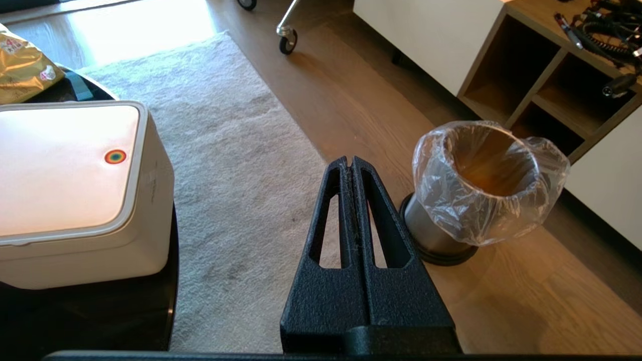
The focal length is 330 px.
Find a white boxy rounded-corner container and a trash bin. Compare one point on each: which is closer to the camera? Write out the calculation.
White boxy rounded-corner container: pixel (88, 172), depth: about 26.8 cm
Trash bin: pixel (491, 174), depth: about 75.6 cm
Comparison: 26.8 < 75.6
Closer: white boxy rounded-corner container
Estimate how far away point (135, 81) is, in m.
1.194
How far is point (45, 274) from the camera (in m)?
0.292
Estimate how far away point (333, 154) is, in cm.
106.0
